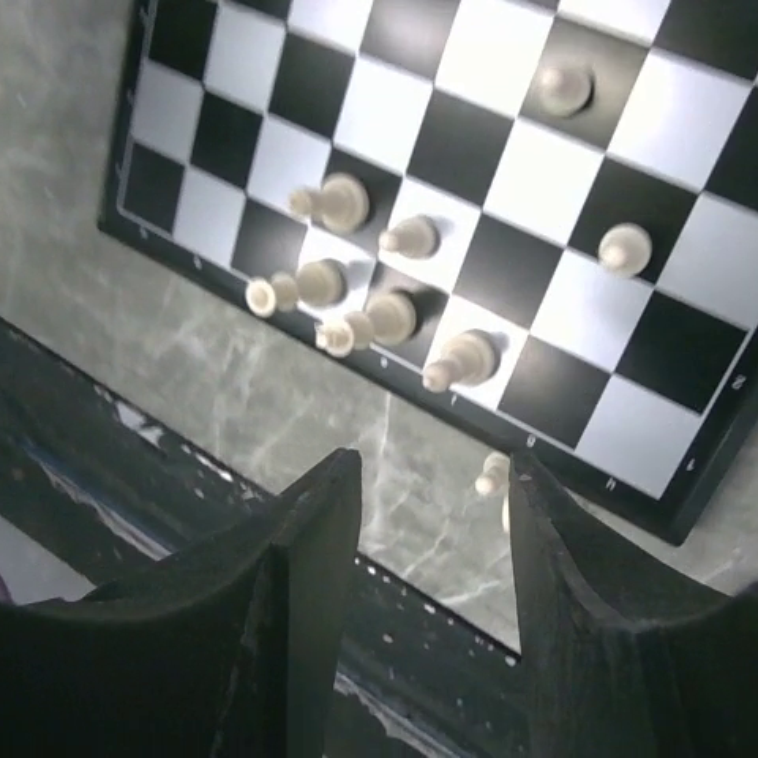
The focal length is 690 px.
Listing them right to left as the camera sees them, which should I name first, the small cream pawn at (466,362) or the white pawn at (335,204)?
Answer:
the small cream pawn
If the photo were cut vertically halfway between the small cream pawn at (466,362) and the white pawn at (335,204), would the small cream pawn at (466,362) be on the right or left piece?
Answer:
right
